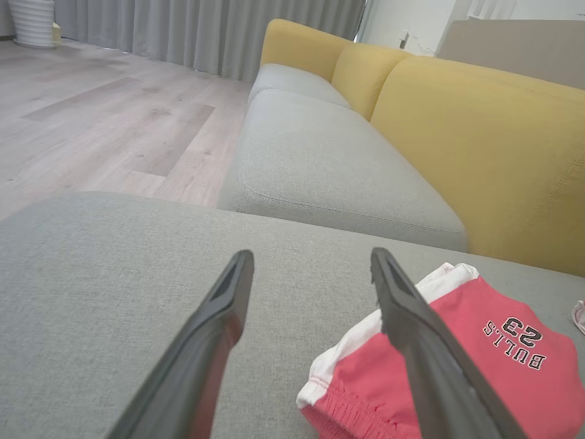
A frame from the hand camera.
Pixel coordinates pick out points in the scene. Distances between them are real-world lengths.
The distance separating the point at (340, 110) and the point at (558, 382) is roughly 125.5 cm.
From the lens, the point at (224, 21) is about 316.5 cm away.
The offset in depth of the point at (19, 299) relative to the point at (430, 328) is 17.1 cm.
